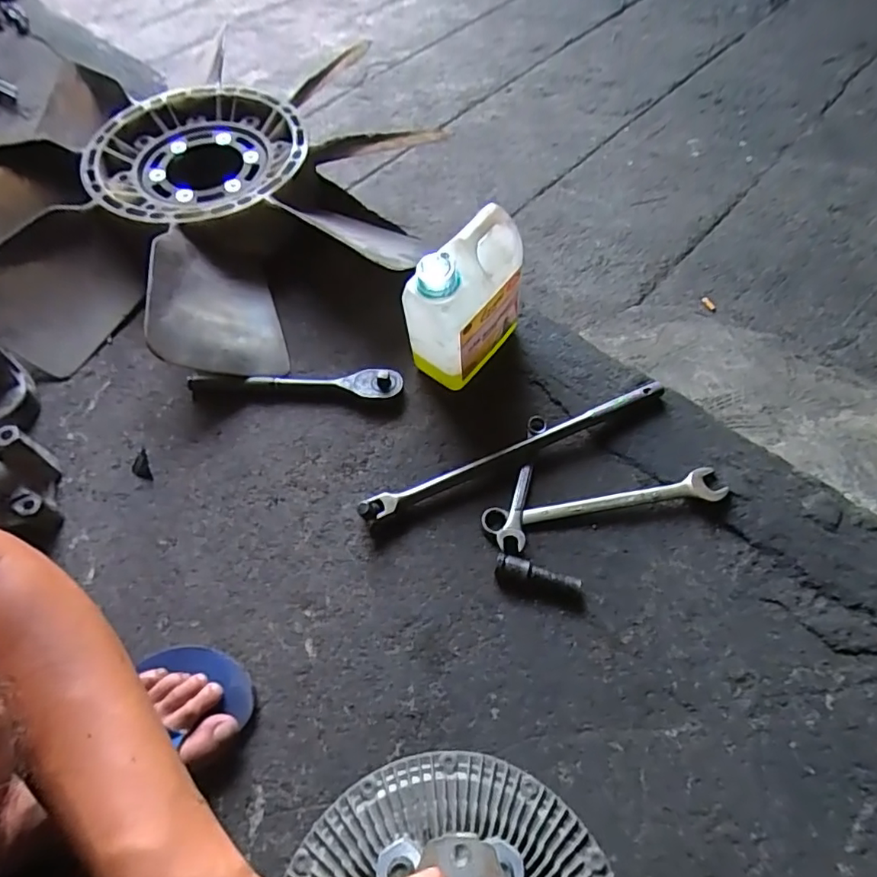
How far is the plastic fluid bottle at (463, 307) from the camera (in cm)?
58.4
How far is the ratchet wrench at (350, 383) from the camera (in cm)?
62.8
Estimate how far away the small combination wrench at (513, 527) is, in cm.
57.3
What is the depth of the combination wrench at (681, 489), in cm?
55.8
